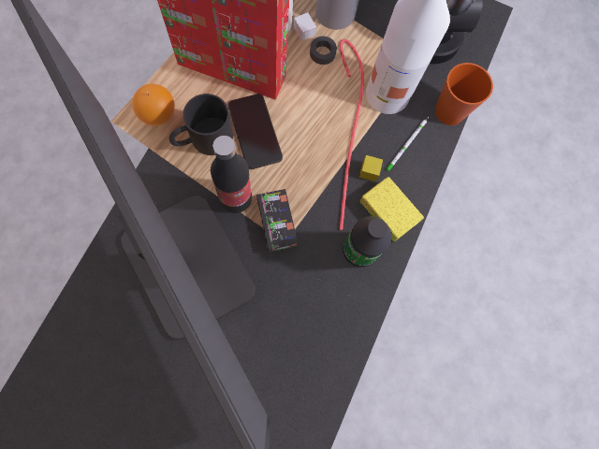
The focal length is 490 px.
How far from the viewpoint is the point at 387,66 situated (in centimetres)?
83.9

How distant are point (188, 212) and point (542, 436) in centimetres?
140.4

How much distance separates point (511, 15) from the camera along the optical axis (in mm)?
2019

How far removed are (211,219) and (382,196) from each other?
12.22 inches

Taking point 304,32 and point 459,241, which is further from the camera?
point 459,241

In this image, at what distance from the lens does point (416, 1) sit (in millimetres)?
716

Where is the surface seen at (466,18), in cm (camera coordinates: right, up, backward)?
(30.3, 37.4, -89.5)

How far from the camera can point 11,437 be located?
30.93 inches

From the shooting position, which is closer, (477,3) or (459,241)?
(477,3)

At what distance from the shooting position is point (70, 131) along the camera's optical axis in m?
1.78

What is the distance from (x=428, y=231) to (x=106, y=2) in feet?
4.99

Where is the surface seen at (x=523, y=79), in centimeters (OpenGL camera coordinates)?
(88.2, 56.9, -194.2)

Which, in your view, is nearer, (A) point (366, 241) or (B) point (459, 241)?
(A) point (366, 241)

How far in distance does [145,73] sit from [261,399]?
1.45 m

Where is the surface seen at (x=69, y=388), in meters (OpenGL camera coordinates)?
(-0.377, -0.269, -0.809)

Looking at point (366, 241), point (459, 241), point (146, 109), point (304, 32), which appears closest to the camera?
point (366, 241)

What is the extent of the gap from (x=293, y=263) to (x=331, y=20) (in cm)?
49.6

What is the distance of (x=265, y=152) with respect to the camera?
92.7 cm

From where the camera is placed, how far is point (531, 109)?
6.263ft

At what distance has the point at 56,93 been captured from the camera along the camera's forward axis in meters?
1.82

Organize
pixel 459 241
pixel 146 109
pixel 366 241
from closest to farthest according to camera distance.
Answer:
1. pixel 366 241
2. pixel 146 109
3. pixel 459 241

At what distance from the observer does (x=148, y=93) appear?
2.851 ft

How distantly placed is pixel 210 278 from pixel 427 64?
1.701ft
